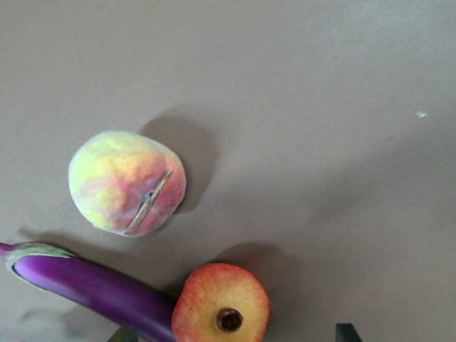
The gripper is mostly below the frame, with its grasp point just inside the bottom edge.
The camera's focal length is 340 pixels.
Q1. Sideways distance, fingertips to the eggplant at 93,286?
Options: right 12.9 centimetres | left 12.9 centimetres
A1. left 12.9 centimetres

